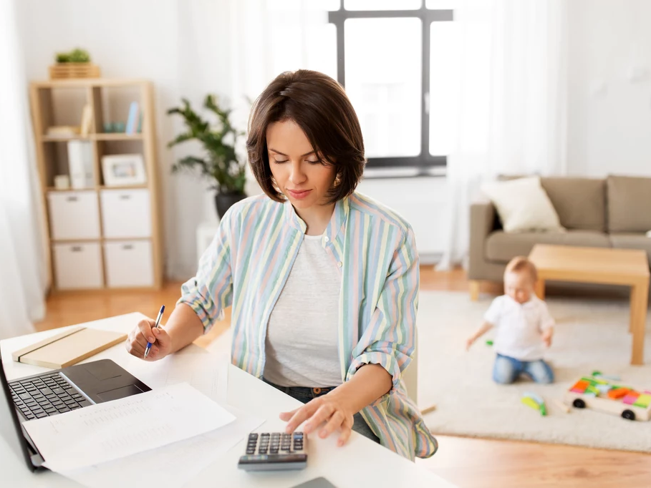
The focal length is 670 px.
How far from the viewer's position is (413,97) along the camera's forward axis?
199 inches

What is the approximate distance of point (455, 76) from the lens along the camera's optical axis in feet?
15.7

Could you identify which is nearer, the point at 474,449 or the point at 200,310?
the point at 200,310

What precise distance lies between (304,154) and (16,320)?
2.69 m

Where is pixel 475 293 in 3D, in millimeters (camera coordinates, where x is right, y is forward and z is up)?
(915, 4122, -299)

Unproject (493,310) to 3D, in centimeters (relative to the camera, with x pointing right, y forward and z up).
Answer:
(74, 298, -29)

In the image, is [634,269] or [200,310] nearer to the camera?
[200,310]

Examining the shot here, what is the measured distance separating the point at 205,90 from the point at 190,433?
12.6 feet

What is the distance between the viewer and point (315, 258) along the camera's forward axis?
4.57 ft

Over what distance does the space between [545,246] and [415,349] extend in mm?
2485

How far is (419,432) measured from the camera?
1.35m

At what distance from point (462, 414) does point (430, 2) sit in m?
3.30

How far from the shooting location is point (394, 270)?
4.36 feet

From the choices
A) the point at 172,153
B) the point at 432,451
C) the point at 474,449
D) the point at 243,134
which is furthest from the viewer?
the point at 172,153

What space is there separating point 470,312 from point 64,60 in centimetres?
294

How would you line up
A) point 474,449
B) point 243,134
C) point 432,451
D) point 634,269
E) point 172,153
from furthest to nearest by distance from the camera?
point 172,153 → point 243,134 → point 634,269 → point 474,449 → point 432,451

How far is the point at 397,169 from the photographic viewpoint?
16.6 feet

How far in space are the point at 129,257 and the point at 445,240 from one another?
225 cm

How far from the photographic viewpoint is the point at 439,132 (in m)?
5.00

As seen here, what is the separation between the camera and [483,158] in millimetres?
4857

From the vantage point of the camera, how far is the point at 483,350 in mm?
3264

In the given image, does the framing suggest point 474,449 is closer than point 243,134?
Yes

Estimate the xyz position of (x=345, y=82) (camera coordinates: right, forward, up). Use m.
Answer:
(0.15, 4.98, 1.19)
